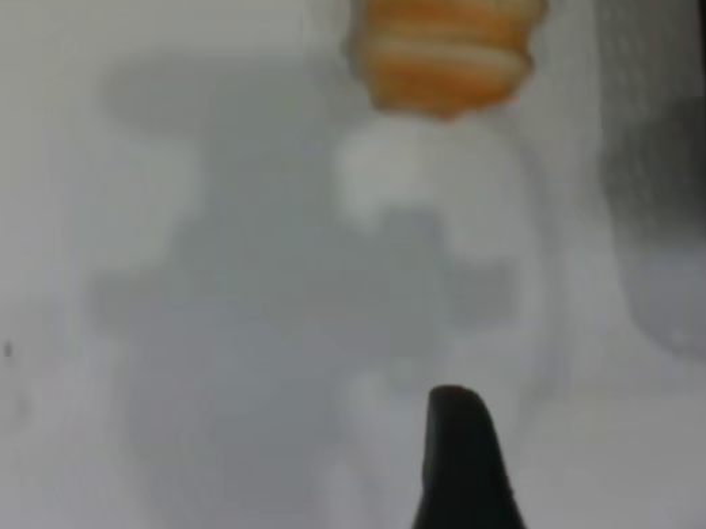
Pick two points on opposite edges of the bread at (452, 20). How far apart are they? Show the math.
Physical span ~ 5.8 cm
Edges: (363, 20), (539, 20)
Apparent span = 539 - 363 = 176 px
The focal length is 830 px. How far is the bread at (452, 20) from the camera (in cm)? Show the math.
Distance = focal length * physical span / apparent span = 830 * 5.8 / 176 = 27.4 cm
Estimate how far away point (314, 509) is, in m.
0.33
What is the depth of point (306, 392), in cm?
32.2
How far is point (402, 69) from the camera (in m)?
0.28
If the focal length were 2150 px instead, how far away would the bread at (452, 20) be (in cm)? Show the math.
Distance = focal length * physical span / apparent span = 2150 * 5.8 / 176 = 70.9 cm
